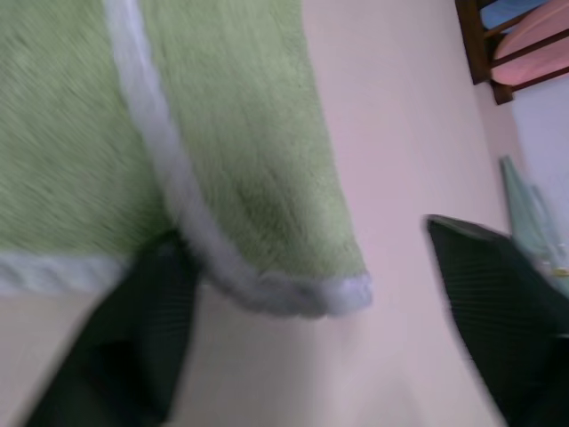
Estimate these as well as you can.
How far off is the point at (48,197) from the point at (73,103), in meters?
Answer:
0.024 meters.
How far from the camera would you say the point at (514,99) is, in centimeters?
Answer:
55.9 centimeters.
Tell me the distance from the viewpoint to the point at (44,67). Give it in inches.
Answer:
3.2 inches.
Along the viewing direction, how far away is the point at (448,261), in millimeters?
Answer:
90 millimeters.
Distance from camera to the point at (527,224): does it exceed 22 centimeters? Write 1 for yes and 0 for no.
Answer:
1
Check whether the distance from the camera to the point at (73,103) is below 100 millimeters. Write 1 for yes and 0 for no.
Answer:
1
